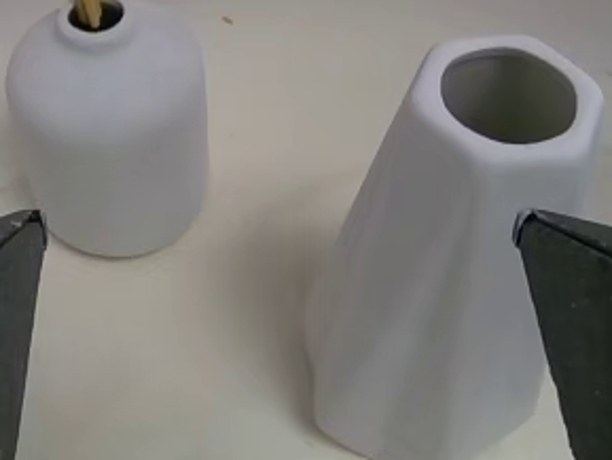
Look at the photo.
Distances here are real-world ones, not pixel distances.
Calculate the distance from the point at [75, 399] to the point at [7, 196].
Around 10.1 centimetres

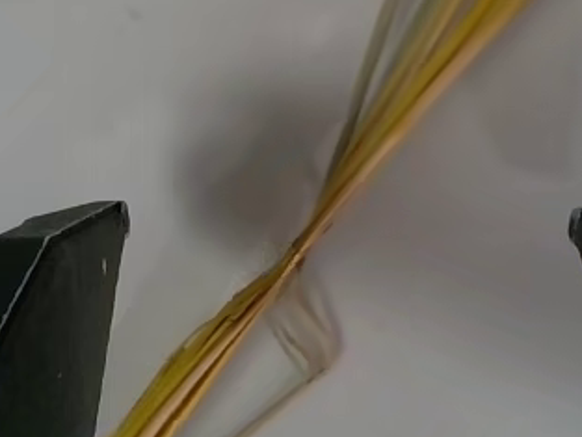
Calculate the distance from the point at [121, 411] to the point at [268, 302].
Around 3.4 centimetres

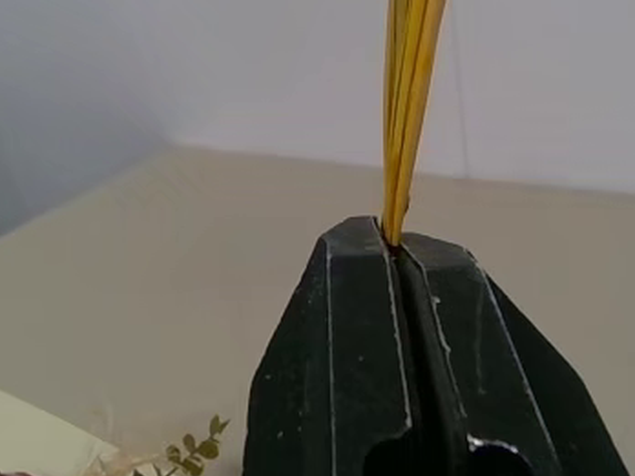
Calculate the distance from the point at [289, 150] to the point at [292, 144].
Around 0.9 centimetres

